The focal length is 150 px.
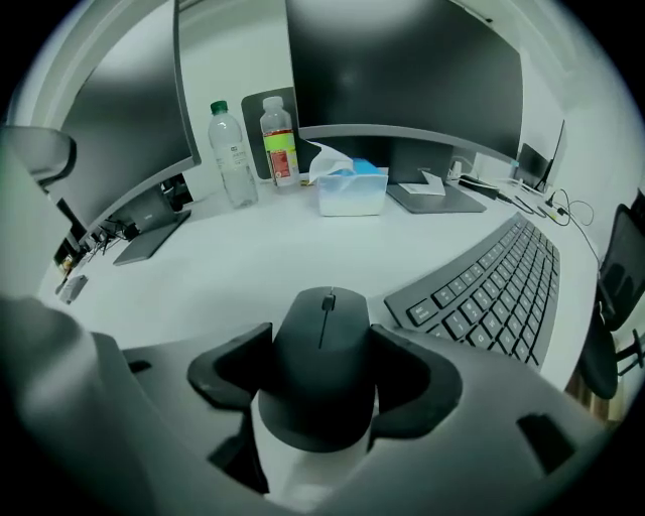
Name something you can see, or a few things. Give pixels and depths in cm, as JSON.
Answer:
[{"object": "black mouse", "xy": [323, 363], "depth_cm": 8.2}, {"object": "blue tissue box", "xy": [353, 188], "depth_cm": 20.5}]

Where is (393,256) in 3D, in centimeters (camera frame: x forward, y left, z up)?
(16.2, -7.9, -0.4)

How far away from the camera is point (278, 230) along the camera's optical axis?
221mm

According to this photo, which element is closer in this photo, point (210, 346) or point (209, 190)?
point (210, 346)

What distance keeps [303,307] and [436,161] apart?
41.2 cm

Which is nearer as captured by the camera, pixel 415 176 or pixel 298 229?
pixel 298 229

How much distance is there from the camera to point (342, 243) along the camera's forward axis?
0.610 ft

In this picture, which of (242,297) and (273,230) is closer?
(242,297)

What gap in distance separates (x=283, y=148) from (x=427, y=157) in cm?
31.4

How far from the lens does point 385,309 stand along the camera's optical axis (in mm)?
118

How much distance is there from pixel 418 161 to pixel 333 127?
0.222 metres

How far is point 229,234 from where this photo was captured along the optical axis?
22.8 centimetres

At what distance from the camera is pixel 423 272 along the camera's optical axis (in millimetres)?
141

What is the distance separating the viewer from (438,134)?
0.596 feet

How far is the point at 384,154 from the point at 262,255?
35.7cm

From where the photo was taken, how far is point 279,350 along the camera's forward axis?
94 millimetres

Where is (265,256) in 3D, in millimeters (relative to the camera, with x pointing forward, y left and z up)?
(179, 70, -4)

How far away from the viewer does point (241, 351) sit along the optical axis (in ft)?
0.224
